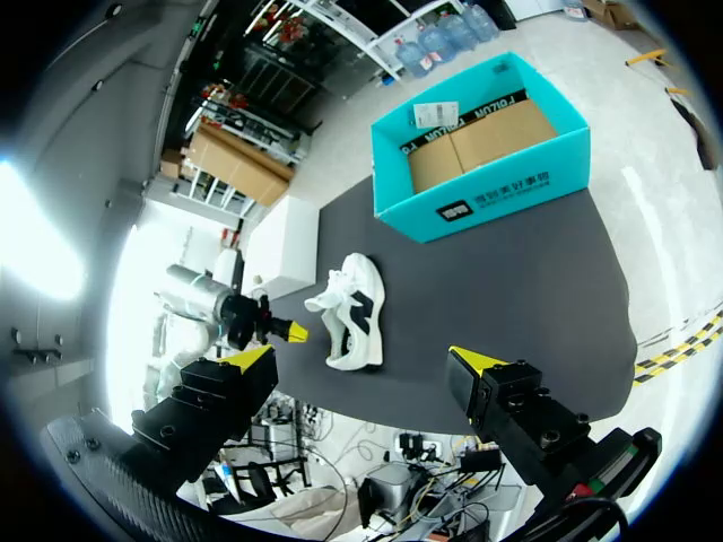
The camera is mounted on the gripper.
(1) Find the distance between the surface at (496,119) and the camera.
a. 0.865 m
b. 0.431 m
c. 0.107 m
d. 0.215 m
Solution: b. 0.431 m
(2) Now determine: the surface at (545,277) or the surface at (318,180), which is farther from the camera?
a. the surface at (545,277)
b. the surface at (318,180)
Solution: b. the surface at (318,180)
(3) The surface at (292,136) nearer to the lens than the surface at (206,154)?
a. No
b. Yes
Solution: a. No
(4) When you look at this picture and think about how far things are from the camera, which would you say is nearer, the surface at (398,299) or the surface at (461,420)?
a. the surface at (398,299)
b. the surface at (461,420)
Solution: b. the surface at (461,420)
(5) What is the direct line distance between the surface at (292,136) and the surface at (398,299)?
a. 3.674 m
b. 1.773 m
c. 0.855 m
d. 7.615 m
Solution: a. 3.674 m
(6) The surface at (206,154) from the surface at (496,119), distance?
a. 12.318 m
b. 22.385 m
c. 6.778 m
d. 3.730 m
Solution: d. 3.730 m
(7) Please estimate how far the surface at (545,277) lies from the surface at (318,180).
a. 2.755 m
b. 4.661 m
Solution: a. 2.755 m
